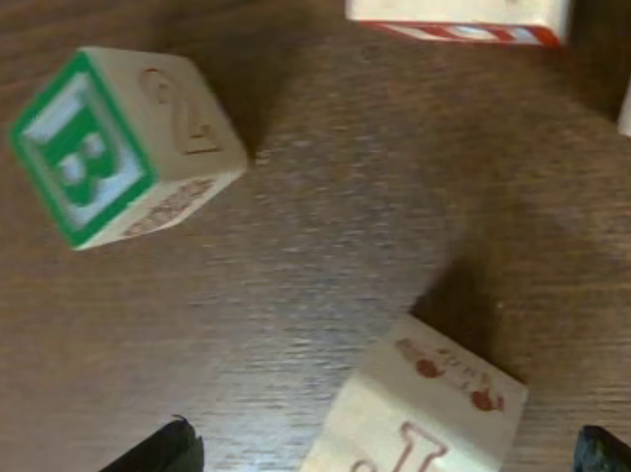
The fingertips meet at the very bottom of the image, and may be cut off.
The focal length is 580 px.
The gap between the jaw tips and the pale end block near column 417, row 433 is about 9 mm.
